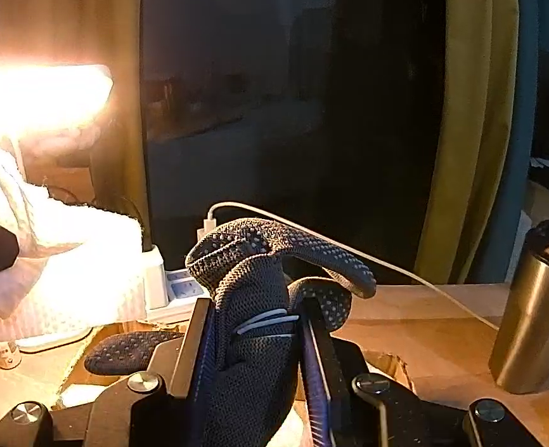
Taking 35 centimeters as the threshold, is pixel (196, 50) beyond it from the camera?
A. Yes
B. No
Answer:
A
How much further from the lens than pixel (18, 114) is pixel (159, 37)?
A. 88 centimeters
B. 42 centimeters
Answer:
B
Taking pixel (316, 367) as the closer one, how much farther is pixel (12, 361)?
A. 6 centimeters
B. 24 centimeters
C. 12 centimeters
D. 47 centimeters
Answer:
B
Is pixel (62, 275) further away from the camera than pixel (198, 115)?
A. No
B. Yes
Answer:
A
